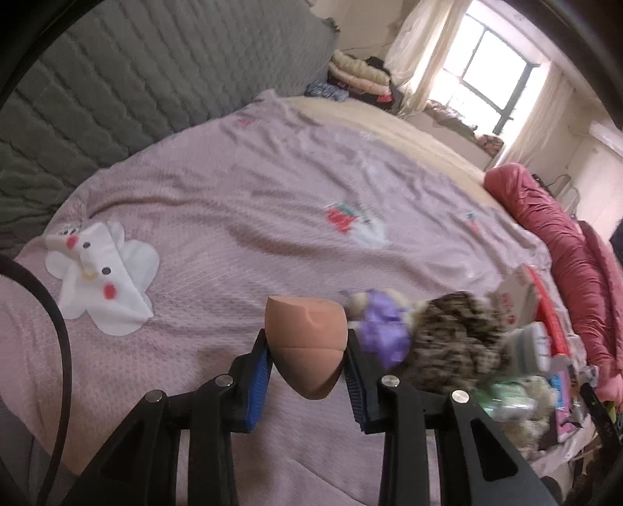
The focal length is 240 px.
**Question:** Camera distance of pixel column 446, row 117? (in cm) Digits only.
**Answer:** 204.6

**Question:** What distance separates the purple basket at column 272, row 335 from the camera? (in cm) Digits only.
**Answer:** not in this picture

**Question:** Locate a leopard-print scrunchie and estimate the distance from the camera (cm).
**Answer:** column 453, row 343, 14.2 cm

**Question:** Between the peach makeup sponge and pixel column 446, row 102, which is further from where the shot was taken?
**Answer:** pixel column 446, row 102

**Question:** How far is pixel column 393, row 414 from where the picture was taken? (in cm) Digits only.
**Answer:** 6.0

